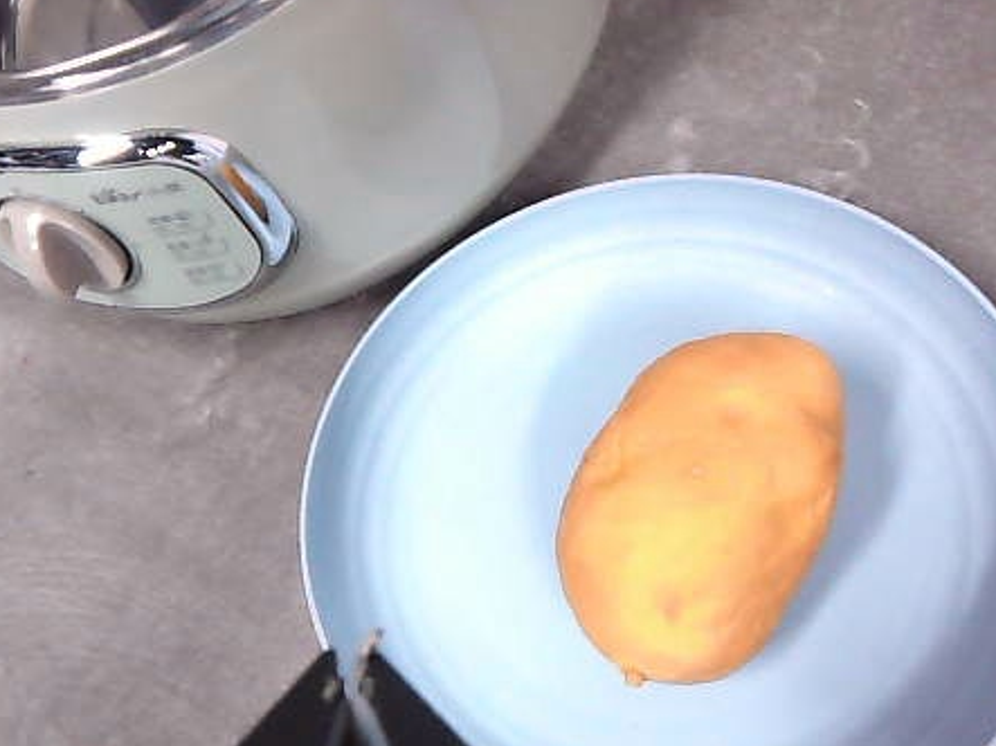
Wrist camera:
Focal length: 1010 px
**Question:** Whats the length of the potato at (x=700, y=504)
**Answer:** roughly 3.6 inches

